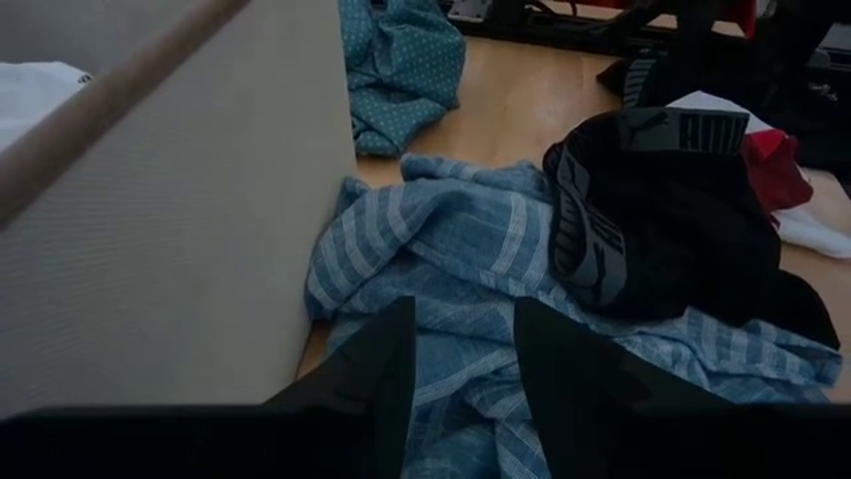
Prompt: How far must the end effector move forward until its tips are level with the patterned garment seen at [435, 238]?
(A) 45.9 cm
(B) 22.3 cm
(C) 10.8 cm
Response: C

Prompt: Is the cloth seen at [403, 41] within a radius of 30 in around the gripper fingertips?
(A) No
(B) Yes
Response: B

